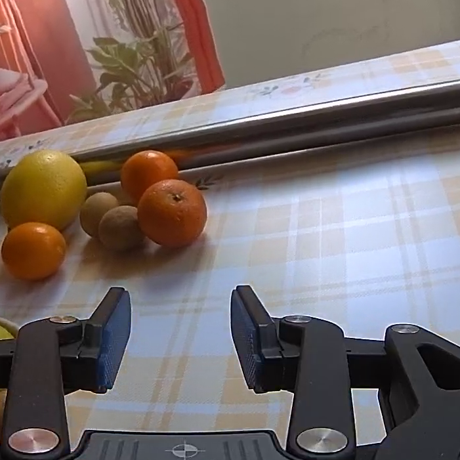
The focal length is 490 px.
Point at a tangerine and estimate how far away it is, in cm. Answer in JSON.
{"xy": [144, 169], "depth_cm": 30.4}
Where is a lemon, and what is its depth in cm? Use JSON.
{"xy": [46, 187], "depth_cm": 30.6}
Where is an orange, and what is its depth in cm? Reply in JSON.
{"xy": [170, 210], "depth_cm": 25.6}
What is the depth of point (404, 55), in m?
0.398
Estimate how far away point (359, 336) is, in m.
0.180
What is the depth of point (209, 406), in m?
0.177
